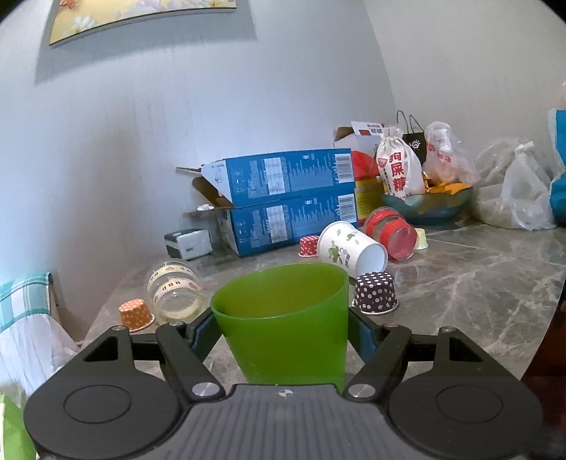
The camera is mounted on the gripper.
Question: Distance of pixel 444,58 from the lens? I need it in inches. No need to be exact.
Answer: 26 inches.

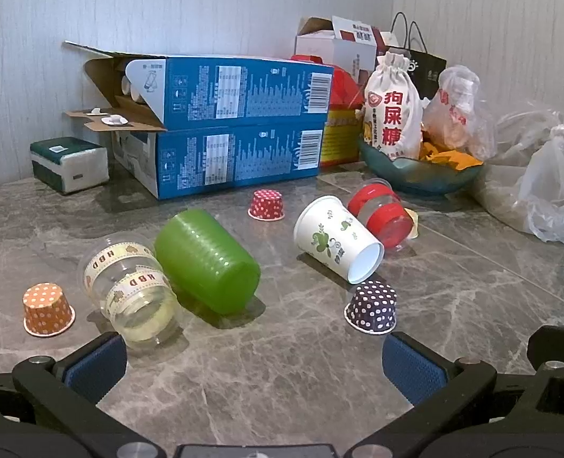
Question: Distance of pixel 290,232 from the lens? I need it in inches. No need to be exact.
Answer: 20 inches.

